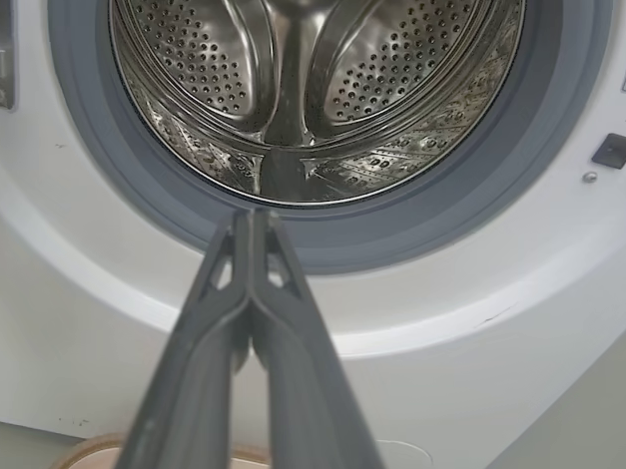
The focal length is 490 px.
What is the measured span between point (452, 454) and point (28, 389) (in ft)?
1.445

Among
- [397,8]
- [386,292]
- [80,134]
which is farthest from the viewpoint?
[397,8]

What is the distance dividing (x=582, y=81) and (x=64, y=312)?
42.2cm

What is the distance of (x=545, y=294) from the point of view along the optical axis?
403mm

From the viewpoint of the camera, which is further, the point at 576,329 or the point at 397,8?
the point at 397,8

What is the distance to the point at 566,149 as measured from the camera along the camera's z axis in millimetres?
351

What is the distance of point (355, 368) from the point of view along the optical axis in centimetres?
45.1

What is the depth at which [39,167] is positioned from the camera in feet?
1.127

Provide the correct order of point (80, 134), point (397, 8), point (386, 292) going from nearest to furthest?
1. point (80, 134)
2. point (386, 292)
3. point (397, 8)

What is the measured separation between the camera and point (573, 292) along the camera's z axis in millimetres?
401

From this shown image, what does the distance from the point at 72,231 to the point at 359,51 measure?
1.551 feet

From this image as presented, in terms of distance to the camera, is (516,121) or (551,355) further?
(551,355)

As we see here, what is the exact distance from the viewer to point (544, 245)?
398mm

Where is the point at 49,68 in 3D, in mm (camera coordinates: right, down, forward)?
(-173, -109, 300)

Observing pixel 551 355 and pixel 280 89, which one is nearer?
pixel 551 355

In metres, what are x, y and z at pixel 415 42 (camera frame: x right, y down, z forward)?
(0.142, -0.267, 0.684)

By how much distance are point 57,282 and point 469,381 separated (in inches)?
14.48

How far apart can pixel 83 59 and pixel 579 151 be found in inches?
13.27

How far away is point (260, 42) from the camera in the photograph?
66.1cm

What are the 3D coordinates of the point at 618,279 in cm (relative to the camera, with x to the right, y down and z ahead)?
(22.8, 3.4, 39.5)

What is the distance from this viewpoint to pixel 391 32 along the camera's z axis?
0.671 metres

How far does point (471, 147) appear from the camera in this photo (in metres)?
0.395

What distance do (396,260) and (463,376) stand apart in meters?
0.138
